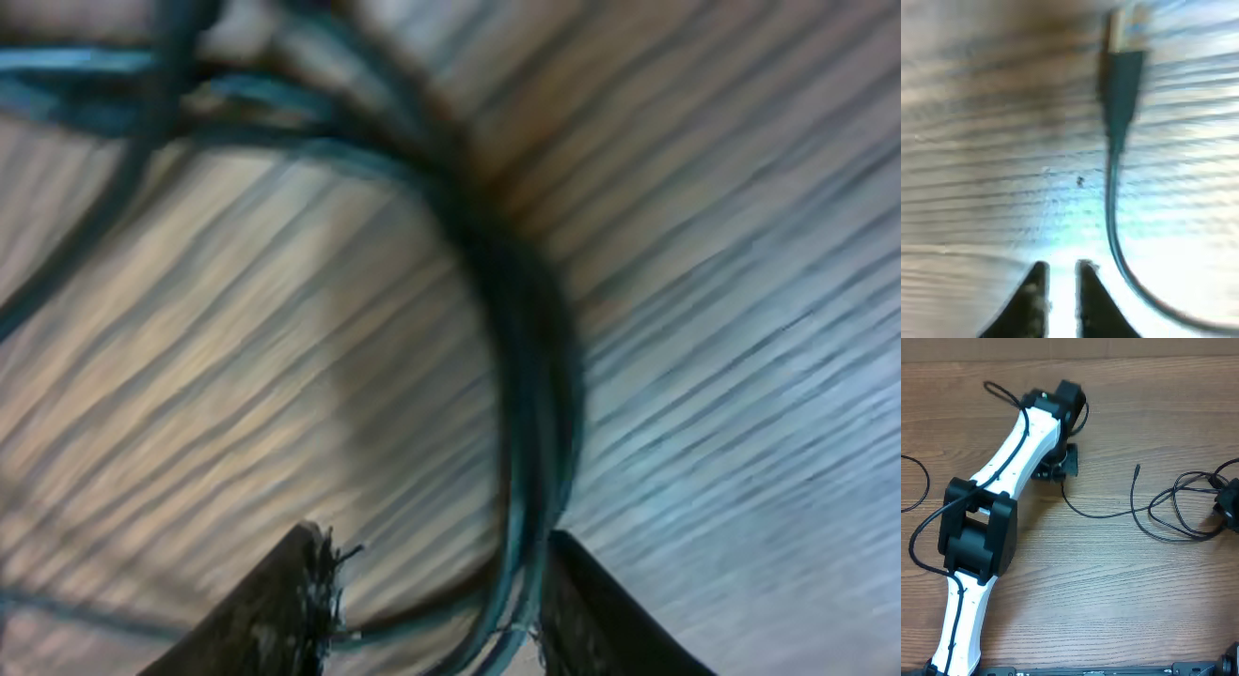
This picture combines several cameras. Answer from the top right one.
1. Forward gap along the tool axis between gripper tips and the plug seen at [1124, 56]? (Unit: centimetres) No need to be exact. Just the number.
4
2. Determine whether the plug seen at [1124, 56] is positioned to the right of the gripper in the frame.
yes
